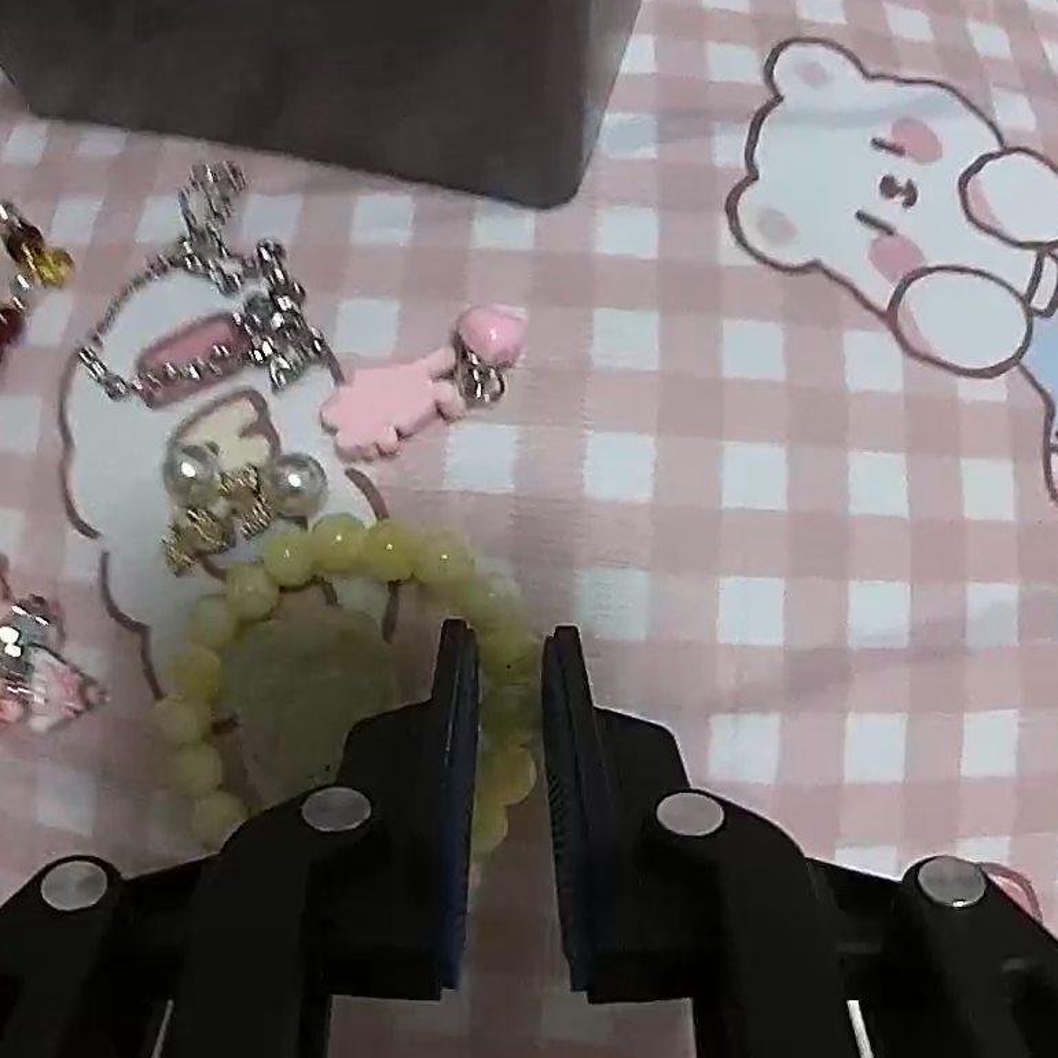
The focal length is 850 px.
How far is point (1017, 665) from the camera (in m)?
0.134
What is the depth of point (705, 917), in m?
0.068
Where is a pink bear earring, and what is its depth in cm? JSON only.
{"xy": [379, 408], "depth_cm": 15.0}
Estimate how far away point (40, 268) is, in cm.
16.6
